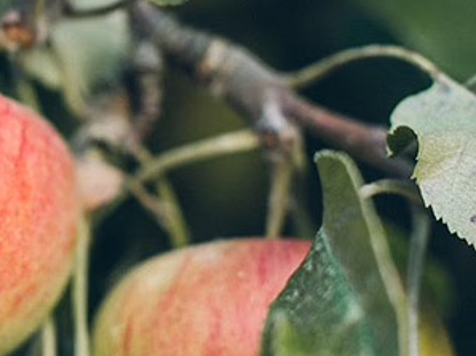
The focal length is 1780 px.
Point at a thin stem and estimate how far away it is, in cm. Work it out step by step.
Pixel: (350, 58)
Edge pixels: (285, 75), (424, 56)
Size in pixels = sqrt((424 - 285)^2 + (75 - 56)^2) = 140 px
Real size: about 2.8 cm
Depth = focal length * real size / size in pixels = 1780 * 2.8 / 140 = 35.6 cm
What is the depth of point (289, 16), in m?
0.479
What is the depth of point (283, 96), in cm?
35.5
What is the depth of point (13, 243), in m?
0.323
